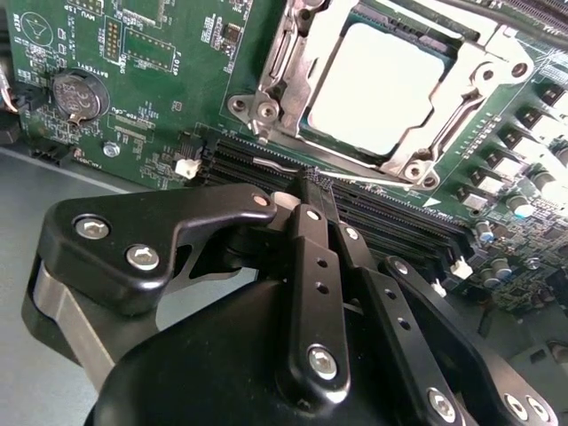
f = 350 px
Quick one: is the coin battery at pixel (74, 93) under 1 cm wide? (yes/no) no
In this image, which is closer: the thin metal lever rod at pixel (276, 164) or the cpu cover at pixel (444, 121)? The cpu cover, I think.
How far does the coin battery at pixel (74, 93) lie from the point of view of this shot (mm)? Depth: 148 mm.
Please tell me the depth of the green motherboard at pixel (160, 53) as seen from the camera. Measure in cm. Around 14.0 cm.
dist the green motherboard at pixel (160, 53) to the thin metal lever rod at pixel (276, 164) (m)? The distance is about 0.067 m.
